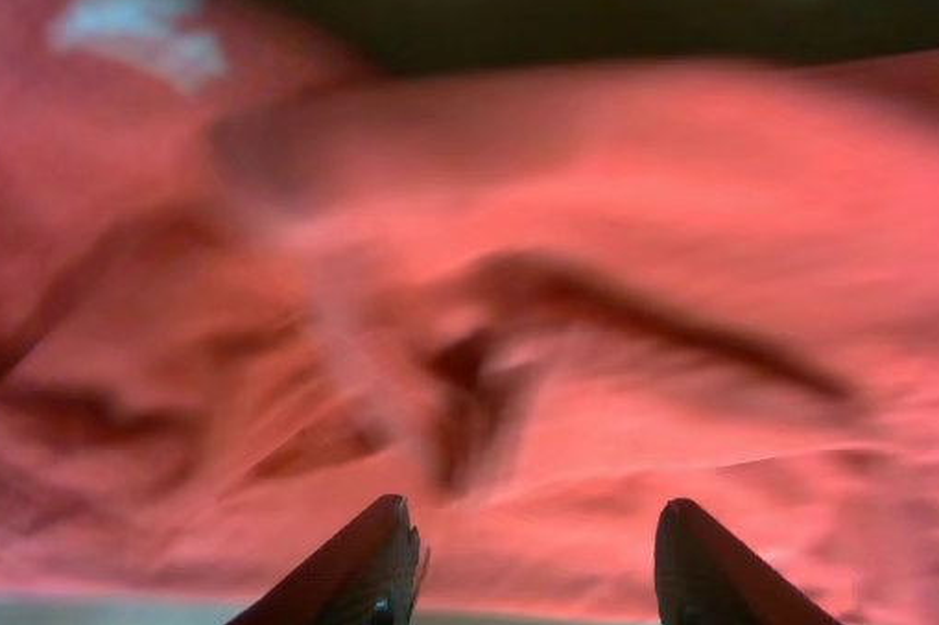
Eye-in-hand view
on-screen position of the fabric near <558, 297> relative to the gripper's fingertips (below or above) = above
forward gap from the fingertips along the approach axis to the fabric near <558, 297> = 8.0 centimetres
